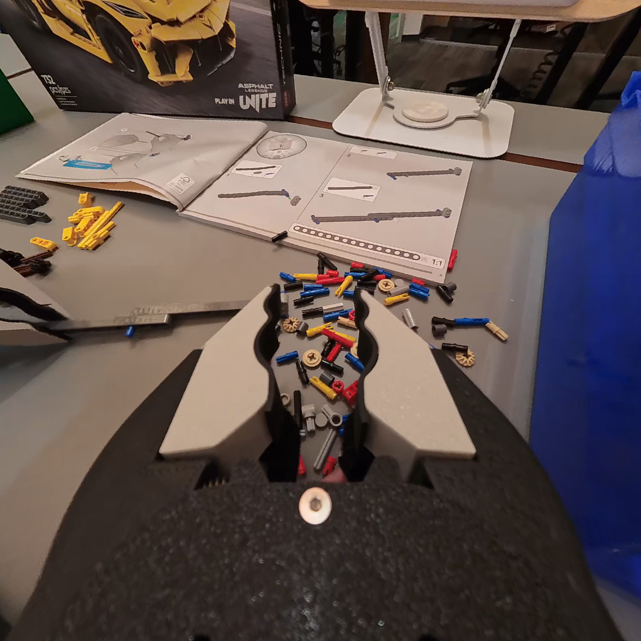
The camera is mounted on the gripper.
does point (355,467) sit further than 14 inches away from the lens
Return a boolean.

False

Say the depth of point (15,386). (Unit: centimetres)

18.7 centimetres from the camera.

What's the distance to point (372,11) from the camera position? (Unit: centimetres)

Roughly 28.5 centimetres.

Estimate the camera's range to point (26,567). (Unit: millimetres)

Maybe 134 millimetres.

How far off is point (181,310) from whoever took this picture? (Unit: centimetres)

20.8 centimetres.

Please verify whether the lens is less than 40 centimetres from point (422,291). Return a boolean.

True

